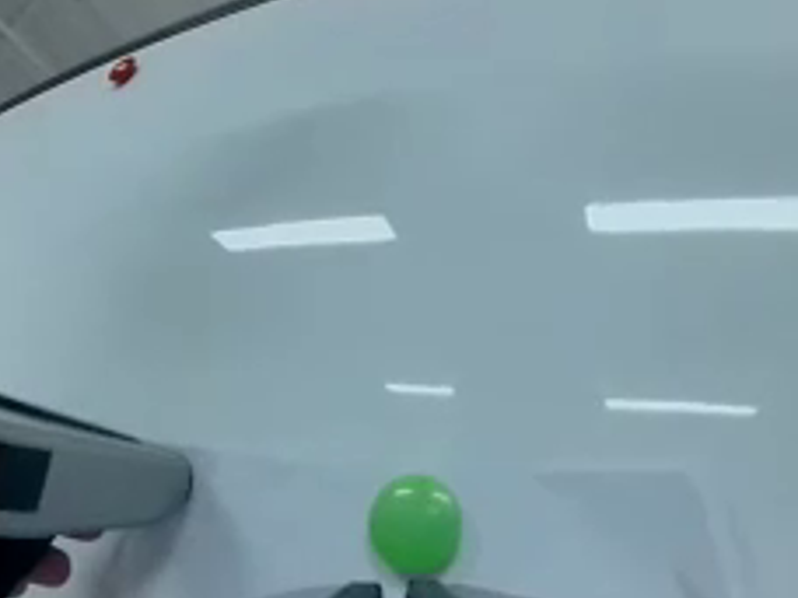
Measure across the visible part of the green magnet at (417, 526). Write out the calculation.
Physical size ~ 2.8 cm
Edge pixels: (369, 526), (460, 526)
Size in pixels = 460 - 369 = 91 px
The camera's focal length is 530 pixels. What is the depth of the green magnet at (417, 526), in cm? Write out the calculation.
Distance from the camera = focal length * physical size / size in pixels = 530 * 2.8 / 91 = 16.3 cm
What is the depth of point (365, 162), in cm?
23.8
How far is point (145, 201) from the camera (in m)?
0.297
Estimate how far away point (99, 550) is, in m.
0.196
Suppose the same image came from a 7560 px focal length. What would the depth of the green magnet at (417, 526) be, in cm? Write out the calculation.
Distance from the camera = focal length * physical size / size in pixels = 7560 * 2.8 / 91 = 232.6 cm
